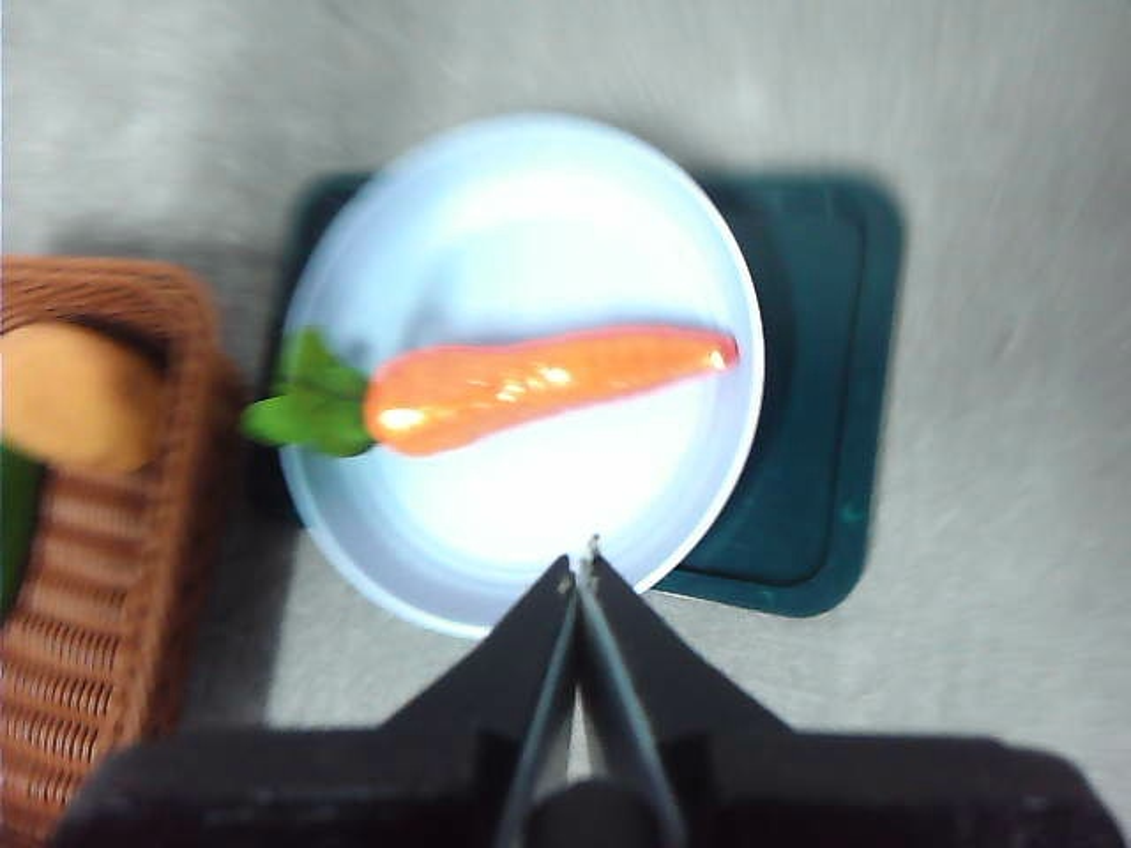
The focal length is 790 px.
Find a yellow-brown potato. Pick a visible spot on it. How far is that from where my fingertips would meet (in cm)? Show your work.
Where the fingertips would meet: at (585, 613), depth ~ 12.3 cm
Yellow-brown potato: at (71, 398), depth ~ 31.7 cm
Ahead = object depth - fingertip depth = 31.7 - 12.3 = 19.4 cm
Right of the fingertips ~ -20.2 cm
Down from the fingertips ~ -3.9 cm
Total distance = sqrt(ahead**2 + right**2 + down**2) = sqrt(19.4**2 + (-20.2)**2 + (-3.9)**2) = 28.3 cm
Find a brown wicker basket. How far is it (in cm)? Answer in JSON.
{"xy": [89, 585], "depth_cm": 37.0}
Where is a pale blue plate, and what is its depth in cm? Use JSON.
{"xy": [532, 196], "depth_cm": 32.0}
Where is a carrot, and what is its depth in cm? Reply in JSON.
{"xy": [532, 382], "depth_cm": 28.7}
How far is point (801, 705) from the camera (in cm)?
28.2
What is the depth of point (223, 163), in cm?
40.3
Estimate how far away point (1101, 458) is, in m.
0.260
